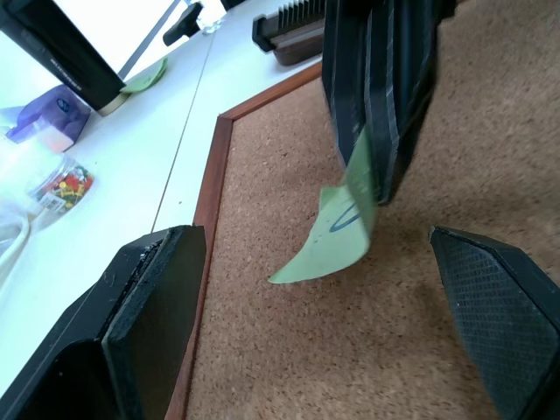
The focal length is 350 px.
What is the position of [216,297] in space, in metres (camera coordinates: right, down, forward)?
(-0.029, 0.040, 0.162)

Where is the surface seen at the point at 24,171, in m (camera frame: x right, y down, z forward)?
(-0.289, -0.046, 0.389)

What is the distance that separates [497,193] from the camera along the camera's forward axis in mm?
121

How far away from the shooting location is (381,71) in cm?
9.9

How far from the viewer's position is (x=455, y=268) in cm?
9.2

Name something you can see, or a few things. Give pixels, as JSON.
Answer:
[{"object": "green note", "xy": [338, 241]}]

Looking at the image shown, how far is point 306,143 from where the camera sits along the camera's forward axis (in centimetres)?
20.1

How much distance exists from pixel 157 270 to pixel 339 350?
2.92 inches

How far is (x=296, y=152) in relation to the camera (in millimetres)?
201

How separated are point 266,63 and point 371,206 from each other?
0.922ft

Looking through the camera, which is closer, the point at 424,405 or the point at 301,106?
the point at 424,405

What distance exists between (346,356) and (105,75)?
0.569m

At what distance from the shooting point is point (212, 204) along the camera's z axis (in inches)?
8.28

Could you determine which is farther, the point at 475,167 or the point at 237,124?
the point at 237,124

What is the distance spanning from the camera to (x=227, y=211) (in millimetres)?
201

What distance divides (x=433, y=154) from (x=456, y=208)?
31mm

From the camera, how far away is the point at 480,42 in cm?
17.5

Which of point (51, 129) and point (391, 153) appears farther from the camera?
point (51, 129)
